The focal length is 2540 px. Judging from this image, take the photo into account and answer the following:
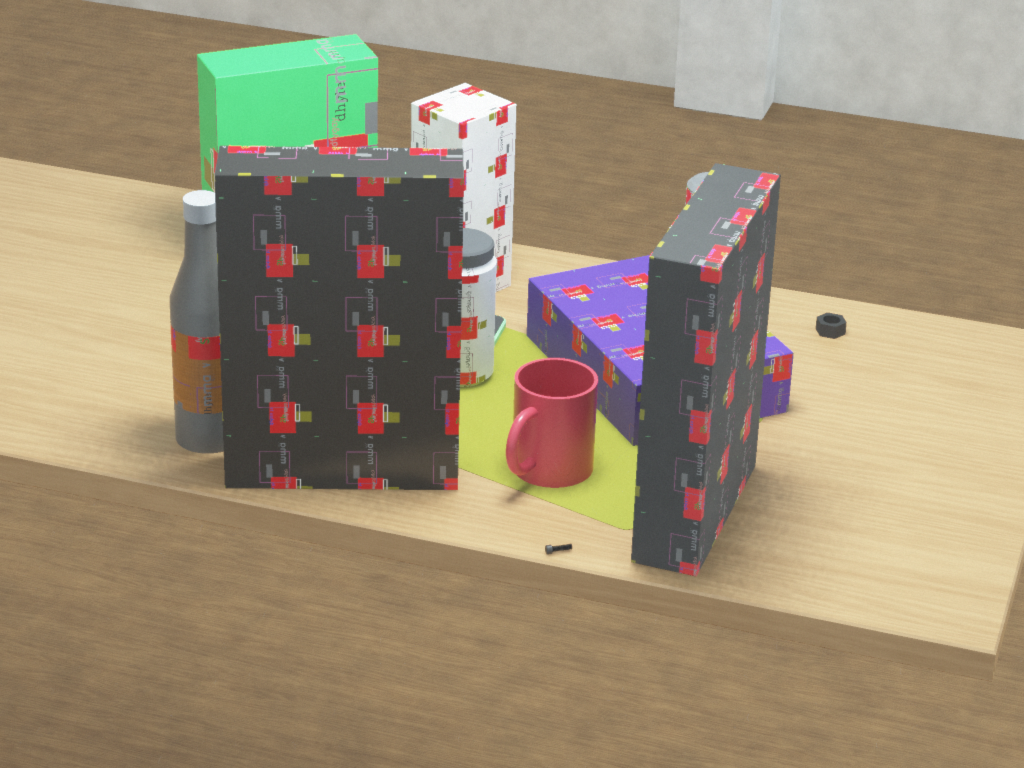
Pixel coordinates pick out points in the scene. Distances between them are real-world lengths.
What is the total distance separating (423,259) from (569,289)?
0.329 metres

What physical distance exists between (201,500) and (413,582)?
156.3 cm

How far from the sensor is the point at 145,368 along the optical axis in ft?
7.664

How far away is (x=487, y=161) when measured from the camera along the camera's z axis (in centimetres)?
240.3

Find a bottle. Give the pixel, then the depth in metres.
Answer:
(197, 331), 2.149 metres

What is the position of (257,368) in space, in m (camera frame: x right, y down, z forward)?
(-0.211, -0.013, 2.101)

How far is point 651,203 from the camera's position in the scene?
4.842m

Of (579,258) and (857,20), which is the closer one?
(579,258)

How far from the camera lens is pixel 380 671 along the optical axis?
138.18 inches

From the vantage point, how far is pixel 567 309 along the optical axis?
232.5 cm

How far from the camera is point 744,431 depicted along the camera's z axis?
2.135 metres

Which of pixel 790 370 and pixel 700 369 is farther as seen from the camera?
pixel 790 370

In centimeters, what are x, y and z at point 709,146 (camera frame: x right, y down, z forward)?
(39.5, -47.5, 508.0)

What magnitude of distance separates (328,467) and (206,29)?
3541mm

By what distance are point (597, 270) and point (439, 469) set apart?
33.2 cm

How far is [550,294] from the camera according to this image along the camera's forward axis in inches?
92.50

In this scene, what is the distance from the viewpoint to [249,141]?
2444 mm
